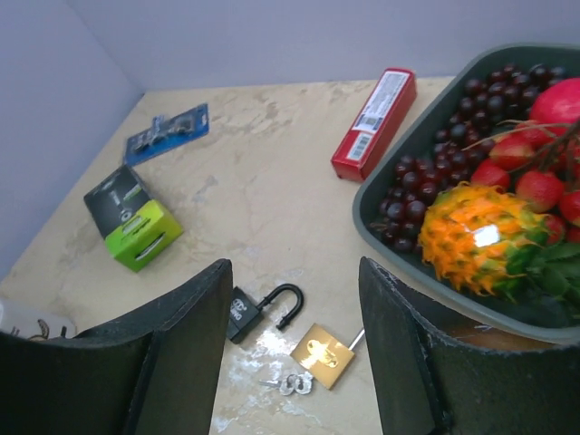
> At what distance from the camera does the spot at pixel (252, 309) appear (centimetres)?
~42.3cm
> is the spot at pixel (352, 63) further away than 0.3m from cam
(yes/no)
yes
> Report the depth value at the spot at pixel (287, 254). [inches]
~18.8in
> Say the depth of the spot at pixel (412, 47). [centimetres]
~54.1cm
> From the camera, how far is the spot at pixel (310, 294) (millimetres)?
~434mm
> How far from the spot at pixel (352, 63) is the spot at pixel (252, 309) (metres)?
~0.440m
